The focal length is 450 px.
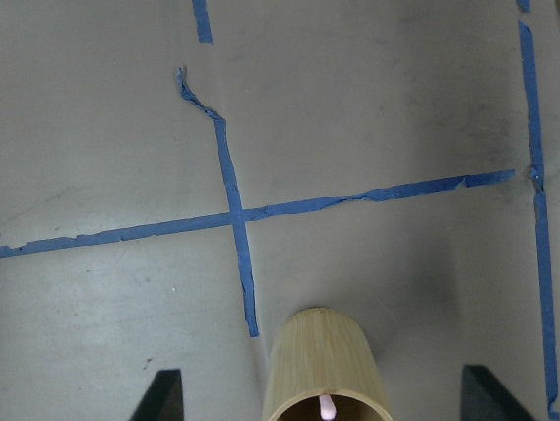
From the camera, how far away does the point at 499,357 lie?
1.215 feet

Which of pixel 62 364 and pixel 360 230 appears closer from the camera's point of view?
pixel 360 230

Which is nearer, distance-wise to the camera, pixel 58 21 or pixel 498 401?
pixel 498 401

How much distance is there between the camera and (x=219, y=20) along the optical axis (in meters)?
0.34

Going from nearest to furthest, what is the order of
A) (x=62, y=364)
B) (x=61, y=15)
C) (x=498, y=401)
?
(x=498, y=401) → (x=61, y=15) → (x=62, y=364)

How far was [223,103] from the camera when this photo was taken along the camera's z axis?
348mm

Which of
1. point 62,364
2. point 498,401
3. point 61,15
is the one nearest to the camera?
point 498,401

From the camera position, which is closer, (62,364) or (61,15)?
(61,15)

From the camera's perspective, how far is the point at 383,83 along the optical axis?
0.34 metres

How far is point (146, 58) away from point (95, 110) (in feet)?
0.18

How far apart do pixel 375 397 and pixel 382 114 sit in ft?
0.66

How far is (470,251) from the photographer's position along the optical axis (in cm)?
35.8

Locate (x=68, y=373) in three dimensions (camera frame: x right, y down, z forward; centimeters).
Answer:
(-18.0, 13.8, 38.9)

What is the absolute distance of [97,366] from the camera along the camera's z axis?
38.7 cm

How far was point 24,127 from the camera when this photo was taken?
35.8cm

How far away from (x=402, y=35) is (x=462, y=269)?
0.614ft

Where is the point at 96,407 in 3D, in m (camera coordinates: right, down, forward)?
(-0.157, 0.169, 0.393)

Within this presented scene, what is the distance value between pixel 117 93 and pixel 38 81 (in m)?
0.06

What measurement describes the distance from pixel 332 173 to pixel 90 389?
10.82 inches

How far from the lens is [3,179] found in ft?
1.20

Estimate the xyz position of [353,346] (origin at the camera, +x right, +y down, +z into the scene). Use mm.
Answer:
(50, 92, 309)

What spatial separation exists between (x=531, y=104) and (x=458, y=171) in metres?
0.07

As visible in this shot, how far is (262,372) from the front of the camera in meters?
0.38
